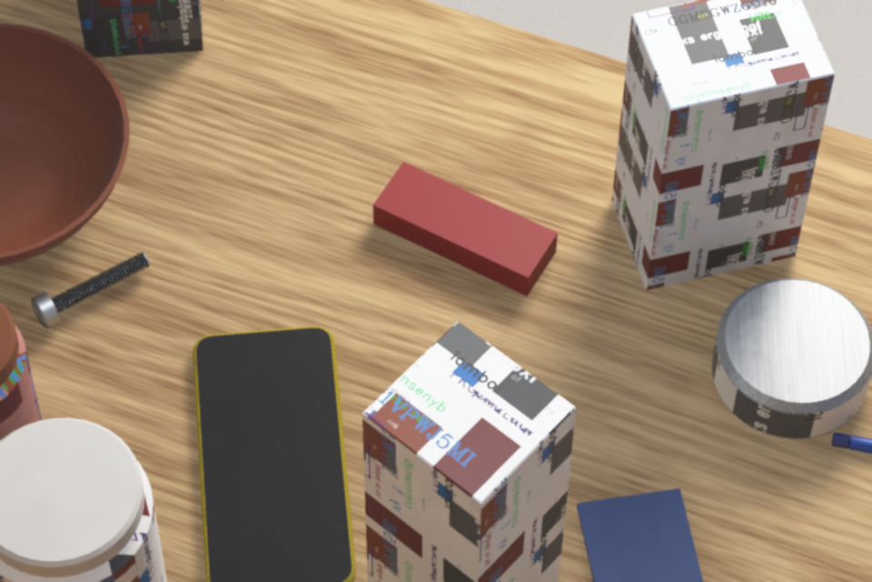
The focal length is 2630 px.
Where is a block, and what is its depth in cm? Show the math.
Pixel: (465, 228)
Edge pixels: (383, 189), (546, 266)
Apparent size = √((546 - 383)² + (266 - 189)²) = 180 px
Physical size ≈ 10.2 cm
Depth = focal length · physical size / apparent size = 2630 · 10.2 / 180 = 149.0 cm
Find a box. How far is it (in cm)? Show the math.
Pixel: (718, 135)
Edge pixels: (618, 133), (816, 155)
Apparent size = √((816 - 618)² + (155 - 133)²) = 199 px
Physical size ≈ 10.9 cm
Depth = focal length · physical size / apparent size = 2630 · 10.9 / 199 = 144.1 cm
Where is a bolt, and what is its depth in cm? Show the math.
Pixel: (84, 290)
Edge pixels: (35, 315), (147, 259)
Apparent size = √((147 - 35)² + (315 - 259)²) = 125 px
Physical size ≈ 6.9 cm
Depth = focal length · physical size / apparent size = 2630 · 6.9 / 125 = 145.2 cm
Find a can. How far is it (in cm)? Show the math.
Pixel: (793, 358)
Edge pixels: (792, 278), (792, 438)
Apparent size = 438 - 278 = 160 px
Physical size ≈ 8.8 cm
Depth = focal length · physical size / apparent size = 2630 · 8.8 / 160 = 144.7 cm
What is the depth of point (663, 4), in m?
2.631
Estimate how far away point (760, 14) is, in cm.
135.0
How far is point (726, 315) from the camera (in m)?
1.408
